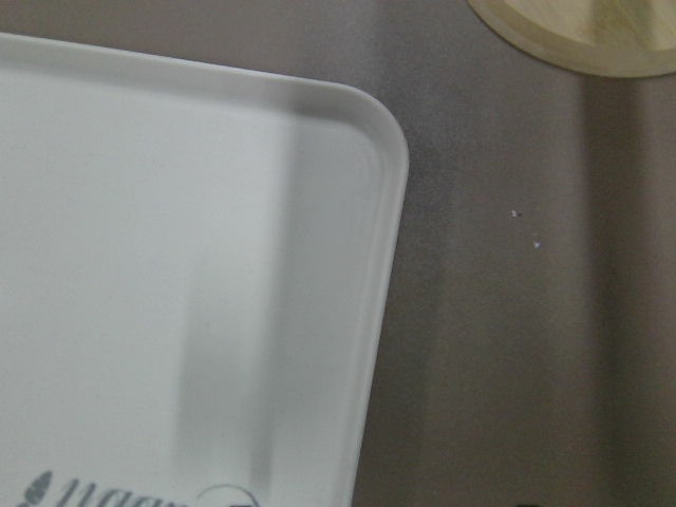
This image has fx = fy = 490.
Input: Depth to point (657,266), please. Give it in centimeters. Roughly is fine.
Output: about 19 centimeters
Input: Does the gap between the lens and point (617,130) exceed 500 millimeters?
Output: no
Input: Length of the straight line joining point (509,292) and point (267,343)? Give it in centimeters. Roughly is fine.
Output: about 10 centimeters
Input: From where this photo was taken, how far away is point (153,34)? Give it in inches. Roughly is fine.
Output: about 9 inches
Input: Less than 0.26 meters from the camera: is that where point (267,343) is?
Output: yes
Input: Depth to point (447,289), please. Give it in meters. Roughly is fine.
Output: about 0.19 meters
